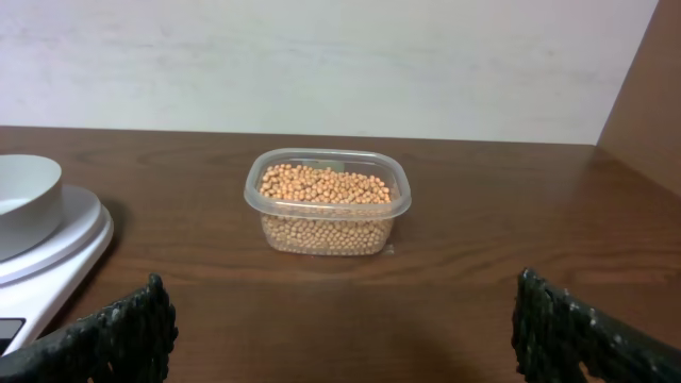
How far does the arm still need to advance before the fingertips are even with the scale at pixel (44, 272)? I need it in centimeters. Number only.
15.2
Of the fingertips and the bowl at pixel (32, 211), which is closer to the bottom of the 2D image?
the fingertips
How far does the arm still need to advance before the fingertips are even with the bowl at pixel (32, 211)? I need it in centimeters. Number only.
16.0
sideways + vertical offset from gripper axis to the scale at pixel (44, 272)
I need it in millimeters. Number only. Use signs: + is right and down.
(-240, 107)
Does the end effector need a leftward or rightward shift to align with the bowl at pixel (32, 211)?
left
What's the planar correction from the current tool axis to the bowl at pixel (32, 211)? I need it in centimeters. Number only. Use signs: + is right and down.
(-23.7, 5.4)
